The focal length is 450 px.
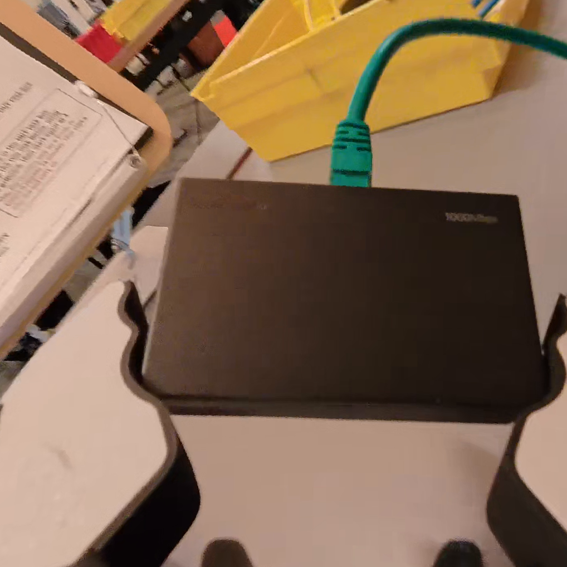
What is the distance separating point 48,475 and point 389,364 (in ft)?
0.201

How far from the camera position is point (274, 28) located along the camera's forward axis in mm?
550

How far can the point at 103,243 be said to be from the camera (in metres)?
2.146

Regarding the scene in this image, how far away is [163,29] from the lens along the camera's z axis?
76.54 inches

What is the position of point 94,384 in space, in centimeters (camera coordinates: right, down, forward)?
(-3.5, 1.9, 9.0)

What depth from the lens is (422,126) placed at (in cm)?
37.9

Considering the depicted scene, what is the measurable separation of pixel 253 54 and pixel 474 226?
50.1 cm

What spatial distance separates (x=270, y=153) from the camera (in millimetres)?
513

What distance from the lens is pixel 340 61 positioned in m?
0.369

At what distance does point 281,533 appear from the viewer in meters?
0.227

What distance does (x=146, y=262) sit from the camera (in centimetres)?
56.4

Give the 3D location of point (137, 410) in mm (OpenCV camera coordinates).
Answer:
(-25, 23, 83)

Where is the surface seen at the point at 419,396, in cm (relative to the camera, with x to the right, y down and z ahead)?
(2.8, 2.3, 8.6)

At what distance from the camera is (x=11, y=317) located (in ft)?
1.273
